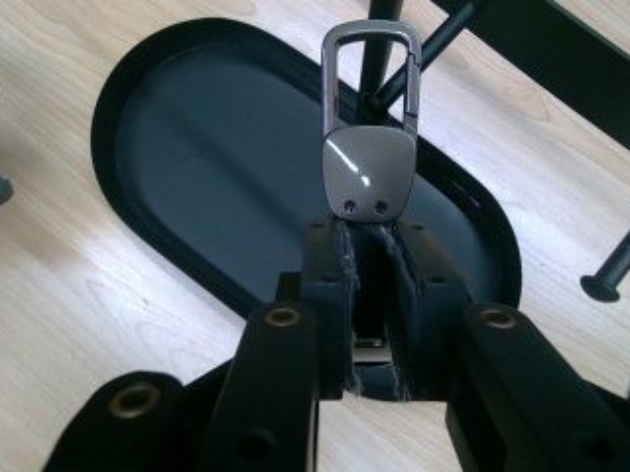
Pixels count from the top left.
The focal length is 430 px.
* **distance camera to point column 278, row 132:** 294mm
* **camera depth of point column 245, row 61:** 297mm
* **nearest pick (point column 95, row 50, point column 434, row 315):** point column 434, row 315
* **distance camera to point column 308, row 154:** 292mm
